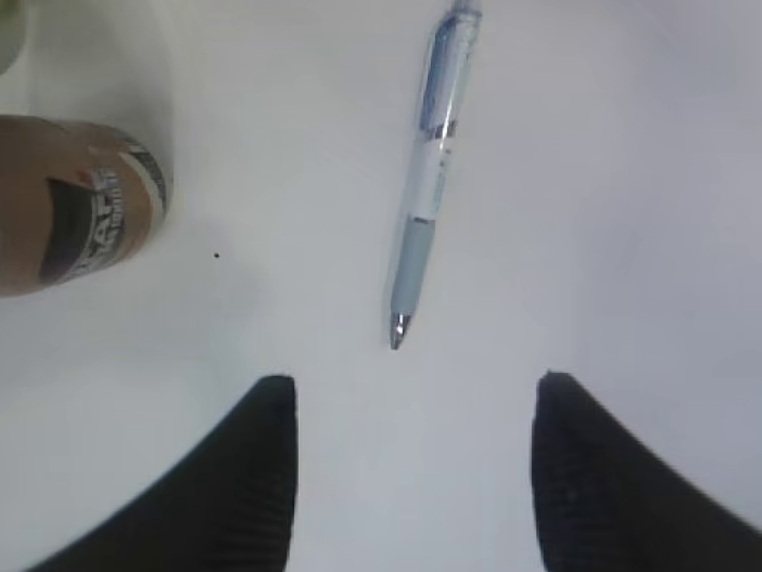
alignment offset from the gripper's centerline to the blue-grey pen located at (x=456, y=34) (inches) = right by 0.7, up by 1.7
hand-frame displacement to the coffee bottle (inches) = left by 4.2, up by 0.2, forward by 3.9
